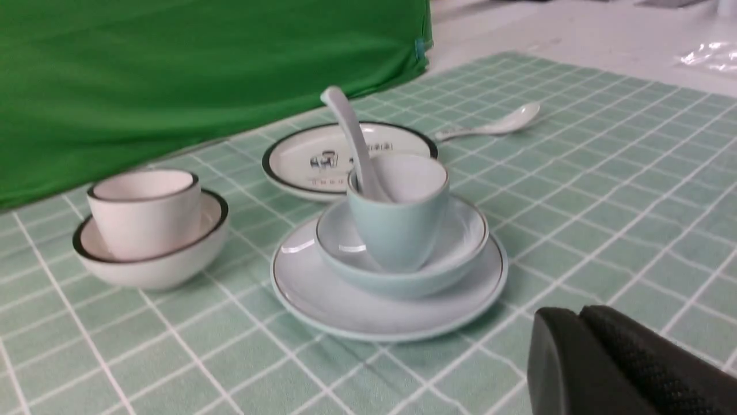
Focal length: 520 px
i need the depth for the surface at <102, 392>
Use cm. Roughly is fine. Answer in JSON.
=> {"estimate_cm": 32}
Going by depth from the camera, is the surface at <473, 157> the nearer one relative to the surface at <228, 216>? Answer in JSON.
=> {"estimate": false}
Estimate depth: the surface at <556, 43>. Use cm. Roughly is fine. Answer in JSON.
=> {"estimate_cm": 100}
Can you tell how far the surface at <471, 222> is from the camera (cm)? Roughly is fine. Answer in JSON.
=> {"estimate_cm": 40}
Am I right that the surface at <534, 308> is closer to the camera than the surface at <212, 101>, or not? Answer in JSON.
=> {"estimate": true}
Find the distance between the surface at <228, 216> and the surface at <102, 392>. Use cm. Roughly is fine. Answer in JSON.
=> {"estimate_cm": 15}
